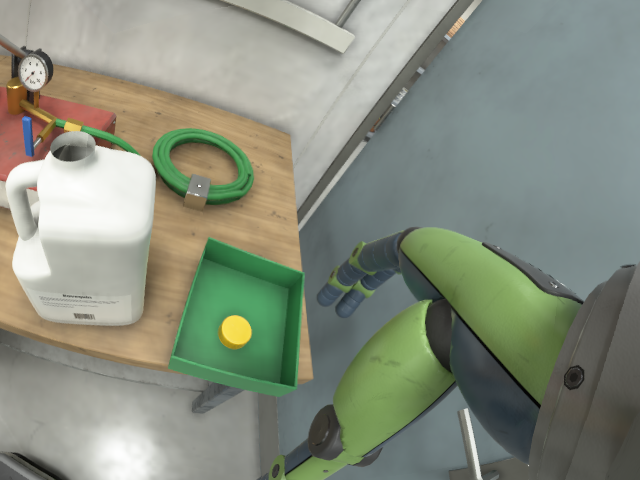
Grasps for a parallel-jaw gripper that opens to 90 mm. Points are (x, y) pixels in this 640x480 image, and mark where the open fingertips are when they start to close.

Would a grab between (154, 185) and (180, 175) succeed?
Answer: Yes

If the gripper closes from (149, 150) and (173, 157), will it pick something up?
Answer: Yes

